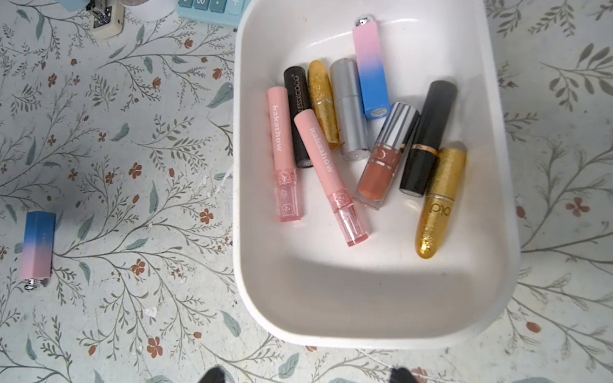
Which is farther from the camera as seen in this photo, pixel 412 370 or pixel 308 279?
pixel 308 279

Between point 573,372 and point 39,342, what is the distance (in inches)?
19.06

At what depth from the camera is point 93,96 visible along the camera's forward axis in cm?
38.3

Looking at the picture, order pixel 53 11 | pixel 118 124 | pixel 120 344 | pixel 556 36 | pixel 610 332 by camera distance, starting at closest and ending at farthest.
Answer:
pixel 610 332
pixel 556 36
pixel 120 344
pixel 118 124
pixel 53 11

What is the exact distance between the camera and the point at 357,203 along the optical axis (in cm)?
25.4

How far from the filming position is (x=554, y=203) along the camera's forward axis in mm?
214

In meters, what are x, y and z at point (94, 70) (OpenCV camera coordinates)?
(-0.256, -0.136, 0.392)

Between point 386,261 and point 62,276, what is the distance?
34.9 cm

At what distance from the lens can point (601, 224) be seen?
0.203 m

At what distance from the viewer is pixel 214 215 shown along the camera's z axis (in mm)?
299

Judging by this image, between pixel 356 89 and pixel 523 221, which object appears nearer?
pixel 523 221

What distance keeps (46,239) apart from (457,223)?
0.413 metres

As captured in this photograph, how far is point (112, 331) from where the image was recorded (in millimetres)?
310

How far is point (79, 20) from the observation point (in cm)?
41.8

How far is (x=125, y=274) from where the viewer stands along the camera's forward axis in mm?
319

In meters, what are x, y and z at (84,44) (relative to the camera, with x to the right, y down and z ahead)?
(-0.277, -0.170, 0.406)

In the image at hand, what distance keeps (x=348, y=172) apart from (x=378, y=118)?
4.7 cm
